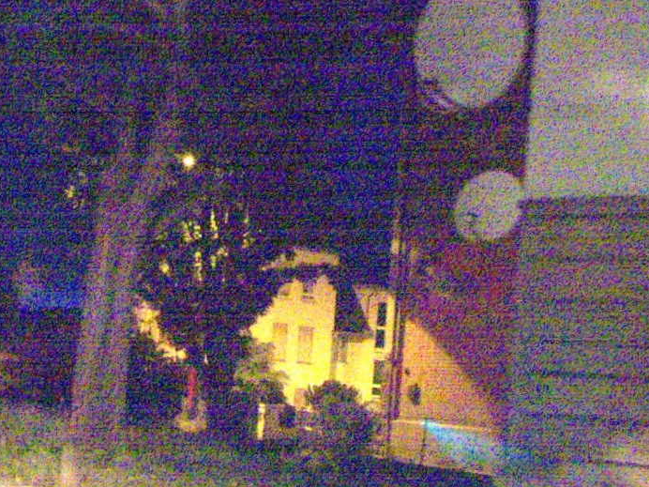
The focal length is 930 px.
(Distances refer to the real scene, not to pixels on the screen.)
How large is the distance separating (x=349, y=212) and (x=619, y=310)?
43.8 metres

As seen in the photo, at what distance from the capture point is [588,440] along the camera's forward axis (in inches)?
286

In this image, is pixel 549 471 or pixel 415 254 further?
pixel 415 254

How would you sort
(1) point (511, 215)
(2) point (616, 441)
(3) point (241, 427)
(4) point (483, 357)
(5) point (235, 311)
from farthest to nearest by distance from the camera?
(5) point (235, 311) → (4) point (483, 357) → (3) point (241, 427) → (1) point (511, 215) → (2) point (616, 441)

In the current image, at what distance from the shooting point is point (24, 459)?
1015cm

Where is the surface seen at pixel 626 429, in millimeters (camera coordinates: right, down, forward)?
(2166, 1331, 7211)

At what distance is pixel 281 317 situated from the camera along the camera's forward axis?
41.8 meters

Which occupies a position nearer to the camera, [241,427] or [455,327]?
[241,427]

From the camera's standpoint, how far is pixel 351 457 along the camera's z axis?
1400 centimetres

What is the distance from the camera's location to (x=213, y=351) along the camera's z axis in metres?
22.0

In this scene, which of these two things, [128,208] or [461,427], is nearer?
[128,208]

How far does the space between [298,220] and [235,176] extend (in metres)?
2.88

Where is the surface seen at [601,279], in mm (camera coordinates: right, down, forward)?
(2015, 284, 7451)

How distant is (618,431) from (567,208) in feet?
5.42

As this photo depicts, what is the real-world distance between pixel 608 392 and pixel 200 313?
14952 mm

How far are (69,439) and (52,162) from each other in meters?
12.5

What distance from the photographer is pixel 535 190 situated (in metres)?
7.78

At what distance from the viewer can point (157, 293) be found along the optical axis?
21379 mm

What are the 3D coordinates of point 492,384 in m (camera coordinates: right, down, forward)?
(3.45, 2.87, 20.22)

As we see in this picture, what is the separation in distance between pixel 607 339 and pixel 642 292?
0.40 meters

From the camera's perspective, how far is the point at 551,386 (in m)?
7.40

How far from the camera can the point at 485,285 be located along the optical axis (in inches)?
822

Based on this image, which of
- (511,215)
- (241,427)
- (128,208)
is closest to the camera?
(511,215)
